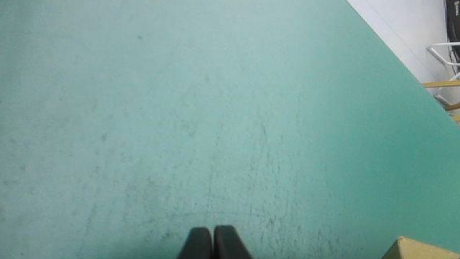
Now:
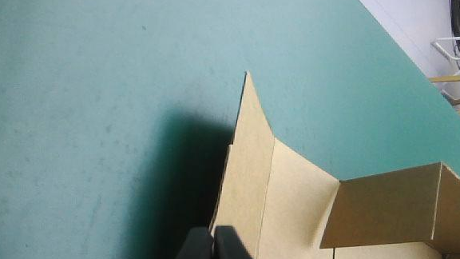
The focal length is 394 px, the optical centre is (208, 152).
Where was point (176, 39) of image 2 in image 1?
[172, 48]
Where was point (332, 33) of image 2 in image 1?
[327, 40]
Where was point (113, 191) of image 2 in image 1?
[108, 199]
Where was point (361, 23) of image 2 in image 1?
[355, 31]
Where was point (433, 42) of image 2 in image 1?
[428, 47]
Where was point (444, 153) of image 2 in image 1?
[438, 158]
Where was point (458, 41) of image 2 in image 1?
[453, 47]
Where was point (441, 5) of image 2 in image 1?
[436, 11]
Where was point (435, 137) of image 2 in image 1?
[429, 143]
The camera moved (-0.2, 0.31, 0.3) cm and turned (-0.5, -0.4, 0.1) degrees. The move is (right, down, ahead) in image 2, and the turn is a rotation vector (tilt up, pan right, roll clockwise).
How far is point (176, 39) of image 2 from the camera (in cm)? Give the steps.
Match in image 1: (172, 48)
Lens distortion: small
With the camera's turn undone = (172, 48) rotated by (0.5, 0.4, -0.1) degrees = (175, 44)
Shift in y = 44 - 39 = 5 px, too small to triangulate
Estimated depth: about 30.7 cm
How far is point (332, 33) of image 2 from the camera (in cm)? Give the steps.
Match in image 1: (327, 40)
Lens distortion: small
With the camera's turn undone = (327, 40) rotated by (0.5, 0.4, -0.1) degrees = (330, 36)
Shift in y = 36 - 33 = 3 px, too small to triangulate
Estimated depth: about 47.3 cm
